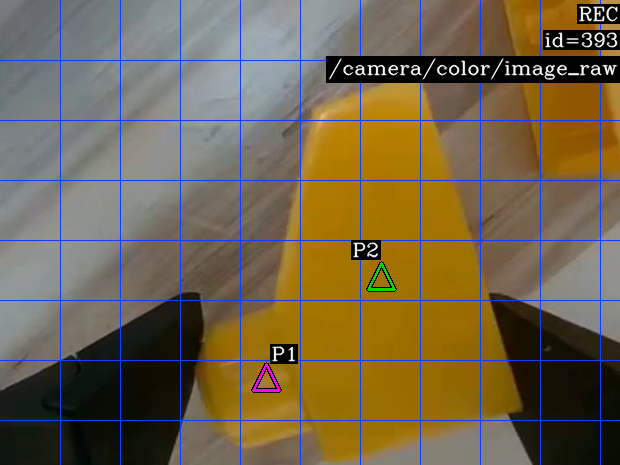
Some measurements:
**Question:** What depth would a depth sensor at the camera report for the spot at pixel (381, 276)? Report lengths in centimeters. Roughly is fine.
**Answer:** 9

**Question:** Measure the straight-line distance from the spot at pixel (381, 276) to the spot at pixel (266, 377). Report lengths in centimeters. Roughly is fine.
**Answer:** 3

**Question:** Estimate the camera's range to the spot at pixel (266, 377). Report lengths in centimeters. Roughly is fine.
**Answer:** 9

